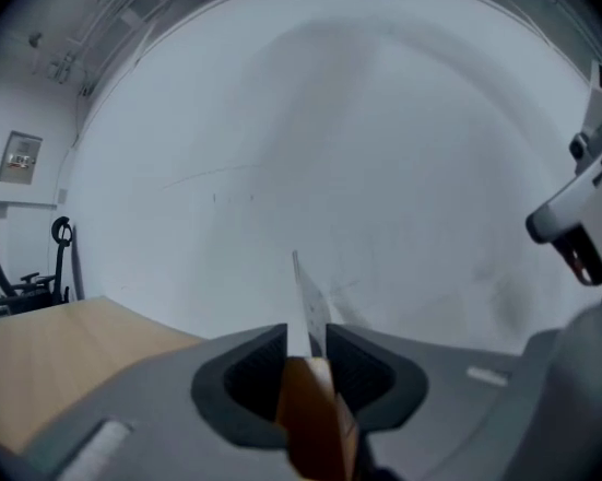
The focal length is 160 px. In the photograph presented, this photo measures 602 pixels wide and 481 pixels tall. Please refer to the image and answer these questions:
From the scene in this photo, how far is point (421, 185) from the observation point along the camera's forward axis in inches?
7.69

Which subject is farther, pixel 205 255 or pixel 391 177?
pixel 205 255

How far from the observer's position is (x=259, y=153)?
0.24m

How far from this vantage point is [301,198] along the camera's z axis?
22.9cm

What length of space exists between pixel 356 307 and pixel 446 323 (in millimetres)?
148

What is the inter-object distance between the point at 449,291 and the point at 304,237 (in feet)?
0.76

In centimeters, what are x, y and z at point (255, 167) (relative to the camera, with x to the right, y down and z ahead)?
(-7.2, -11.5, 24.3)

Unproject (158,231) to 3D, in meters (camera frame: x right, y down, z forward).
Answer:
(-0.307, -0.022, 0.293)

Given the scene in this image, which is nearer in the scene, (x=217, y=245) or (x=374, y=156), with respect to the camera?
(x=374, y=156)

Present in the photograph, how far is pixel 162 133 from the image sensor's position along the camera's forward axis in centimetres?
30.0

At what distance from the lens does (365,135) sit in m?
0.21

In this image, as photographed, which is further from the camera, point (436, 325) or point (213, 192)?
point (213, 192)

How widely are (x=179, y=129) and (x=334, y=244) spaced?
41.6 centimetres

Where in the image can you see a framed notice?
(20, 156)

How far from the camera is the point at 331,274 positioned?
0.22 m

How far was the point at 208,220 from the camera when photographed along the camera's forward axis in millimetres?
262

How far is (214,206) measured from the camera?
259mm

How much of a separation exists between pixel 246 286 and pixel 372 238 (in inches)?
7.86
